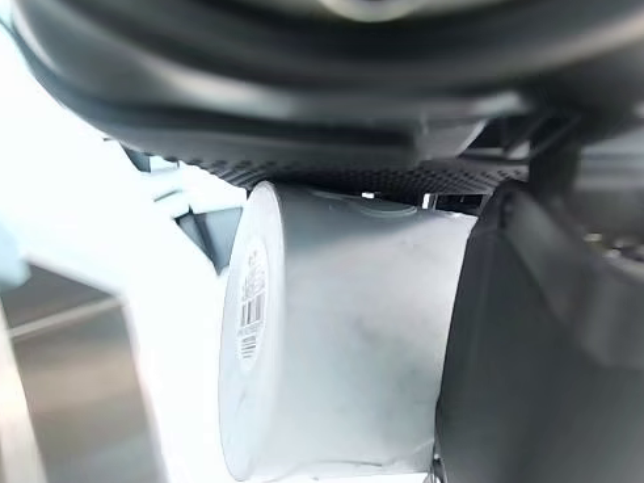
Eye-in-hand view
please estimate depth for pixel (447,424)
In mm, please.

66 mm

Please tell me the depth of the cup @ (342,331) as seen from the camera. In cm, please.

7.1 cm

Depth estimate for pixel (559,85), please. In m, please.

0.048 m

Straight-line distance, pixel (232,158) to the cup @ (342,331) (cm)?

3.6 cm

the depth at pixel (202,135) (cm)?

6.3 cm

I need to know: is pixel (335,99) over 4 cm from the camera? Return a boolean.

True

